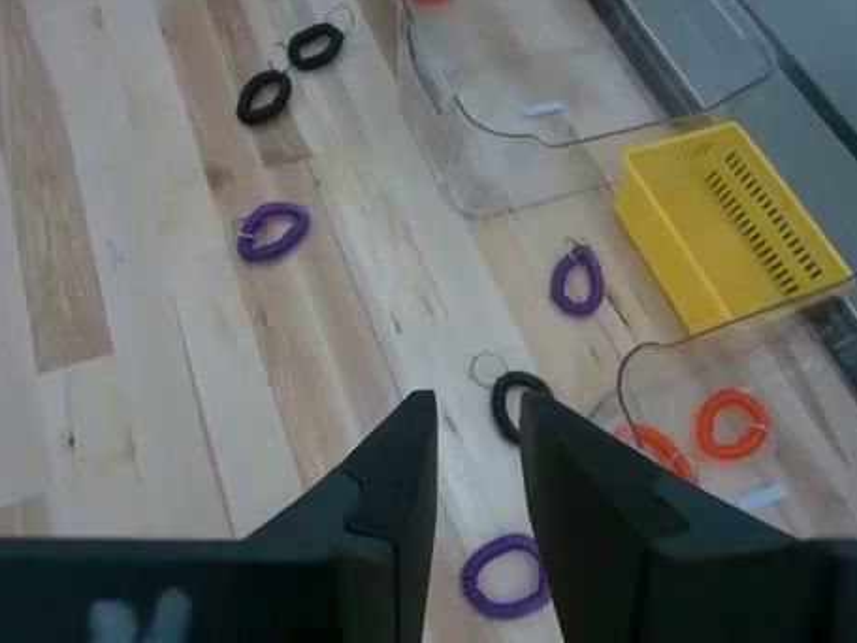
Operator: Which way do we move the purple keychain at 579,259 to line it up with the gripper, right or left in the photo?
Robot: left
Operator: Compared with the orange-red spring keychain at 733,451, which side is the purple keychain at 579,259 on in the image, left or right?
Robot: left
Operator: The purple keychain at 579,259 remains still. In the picture, must the orange-red spring keychain at 733,451 travel down or up to get to it?
Robot: up
